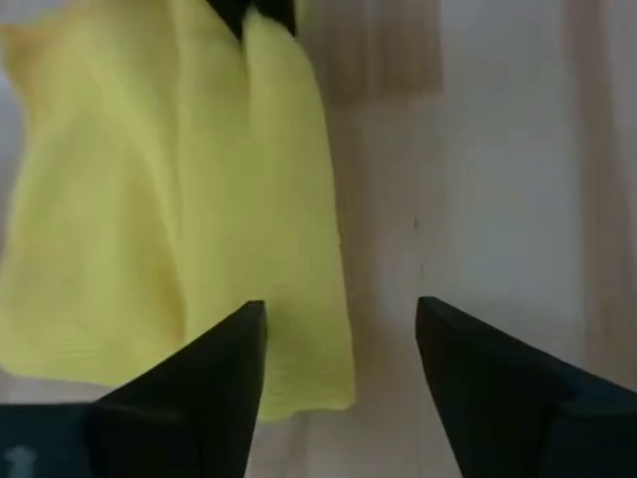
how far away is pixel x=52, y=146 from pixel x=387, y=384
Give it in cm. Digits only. 15.0
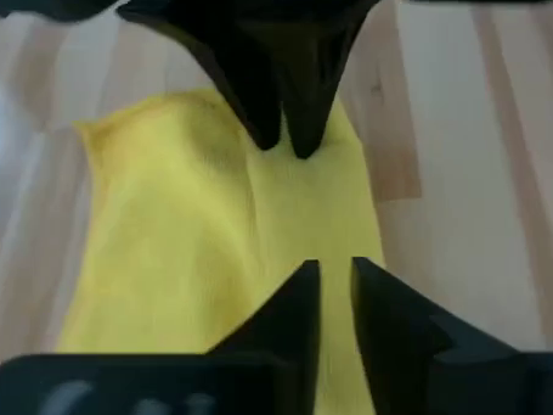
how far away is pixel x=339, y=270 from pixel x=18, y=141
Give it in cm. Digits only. 22.4
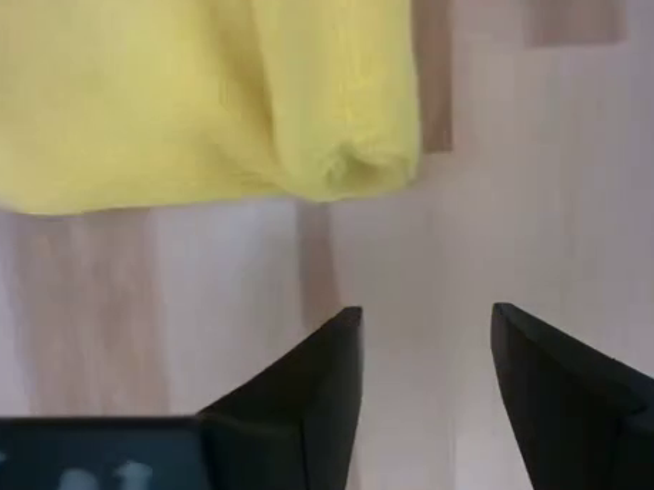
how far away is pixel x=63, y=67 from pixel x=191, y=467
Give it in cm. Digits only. 12.6
